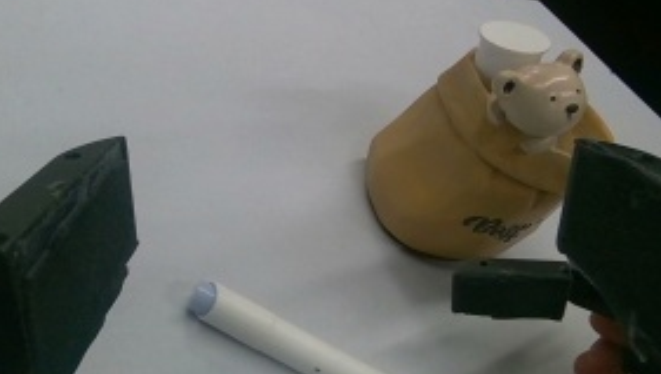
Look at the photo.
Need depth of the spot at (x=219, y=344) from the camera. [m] 0.167 metres
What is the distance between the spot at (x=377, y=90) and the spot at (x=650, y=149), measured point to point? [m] 0.300 metres
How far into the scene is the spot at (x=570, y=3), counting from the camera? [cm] 120.7 centimetres
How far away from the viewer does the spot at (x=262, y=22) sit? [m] 0.302 metres
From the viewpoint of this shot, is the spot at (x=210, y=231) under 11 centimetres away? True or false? false
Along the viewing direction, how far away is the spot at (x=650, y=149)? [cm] 47.2 centimetres
